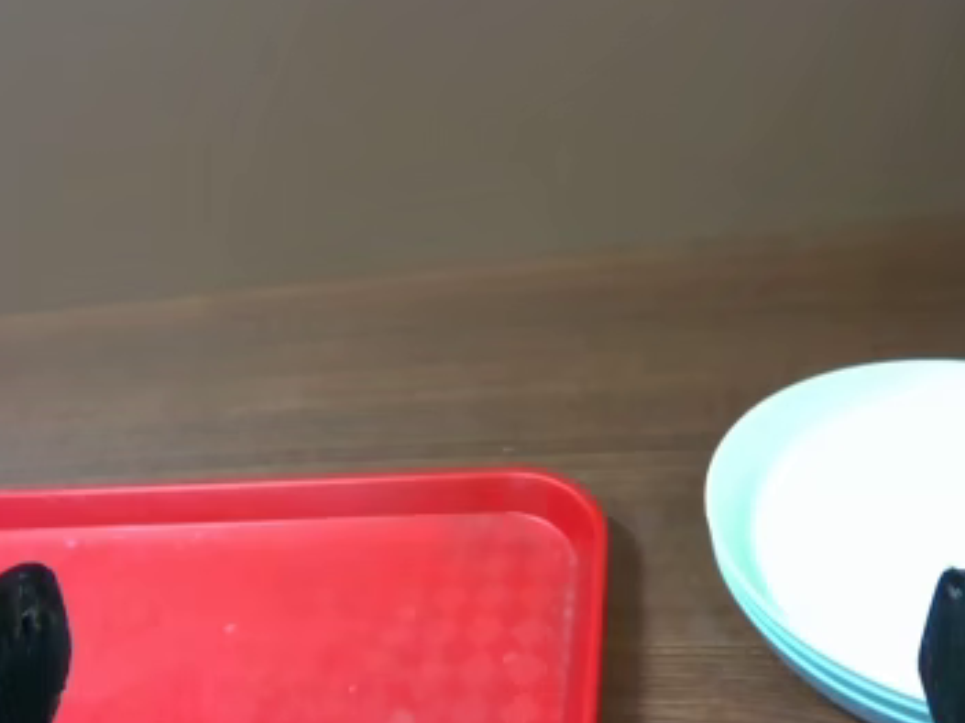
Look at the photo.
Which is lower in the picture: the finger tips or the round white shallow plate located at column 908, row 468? the finger tips
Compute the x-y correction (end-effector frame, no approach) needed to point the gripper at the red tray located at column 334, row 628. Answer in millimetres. 64 mm left; 195 mm down
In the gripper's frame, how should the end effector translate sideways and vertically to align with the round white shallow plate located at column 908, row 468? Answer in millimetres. 166 mm right; 147 mm down
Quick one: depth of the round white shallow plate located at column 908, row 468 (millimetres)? 361 mm
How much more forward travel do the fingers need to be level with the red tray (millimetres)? 187 mm
